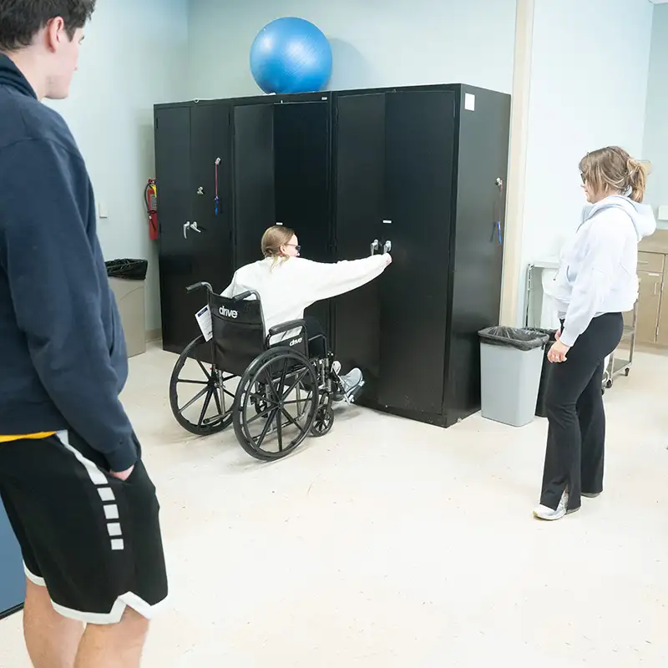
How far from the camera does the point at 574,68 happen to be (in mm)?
4434

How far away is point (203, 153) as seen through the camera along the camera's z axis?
4898mm

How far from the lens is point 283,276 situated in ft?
11.4

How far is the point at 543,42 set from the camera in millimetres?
4035

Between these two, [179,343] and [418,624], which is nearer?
[418,624]

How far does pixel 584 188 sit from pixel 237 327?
1.62m

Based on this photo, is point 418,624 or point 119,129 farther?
point 119,129

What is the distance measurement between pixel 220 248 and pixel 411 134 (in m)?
1.71

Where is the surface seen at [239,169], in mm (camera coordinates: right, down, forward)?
(-604, -1051, 4676)

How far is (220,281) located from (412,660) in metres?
3.32

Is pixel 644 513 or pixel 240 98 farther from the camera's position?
pixel 240 98

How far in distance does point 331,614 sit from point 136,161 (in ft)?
13.5

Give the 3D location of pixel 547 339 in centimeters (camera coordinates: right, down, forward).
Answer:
(113, 3, 390)

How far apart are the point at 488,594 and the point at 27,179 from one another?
1915 mm

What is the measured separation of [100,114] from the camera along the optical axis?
16.9ft

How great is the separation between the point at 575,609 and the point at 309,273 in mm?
1881

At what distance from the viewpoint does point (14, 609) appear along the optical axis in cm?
221

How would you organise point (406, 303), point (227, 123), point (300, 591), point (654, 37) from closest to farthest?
point (300, 591)
point (406, 303)
point (227, 123)
point (654, 37)

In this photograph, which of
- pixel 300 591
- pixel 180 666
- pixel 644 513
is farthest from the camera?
pixel 644 513

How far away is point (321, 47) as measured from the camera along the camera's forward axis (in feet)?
14.8

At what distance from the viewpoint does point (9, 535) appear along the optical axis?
214cm

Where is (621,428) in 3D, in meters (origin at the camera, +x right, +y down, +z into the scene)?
(1.53, 0.50, 3.89)

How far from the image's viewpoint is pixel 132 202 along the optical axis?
548 cm
